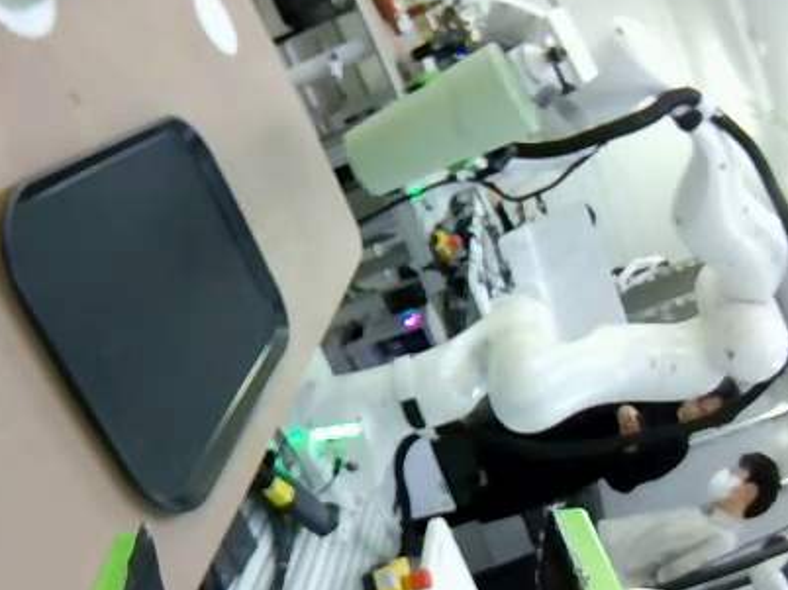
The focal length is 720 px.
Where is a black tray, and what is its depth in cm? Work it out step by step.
Location: (146, 287)
Endpoints: (81, 159), (228, 453)
Span in the image = sqrt((228 - 81)^2 + (453 - 159)^2) = 329 px
True span: about 26.3 cm
Depth = focal length * true span / span in the image = 720 * 26.3 / 329 = 57.6 cm
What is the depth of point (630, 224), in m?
4.70
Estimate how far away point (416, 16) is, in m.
2.75
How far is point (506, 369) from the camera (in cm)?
92.7
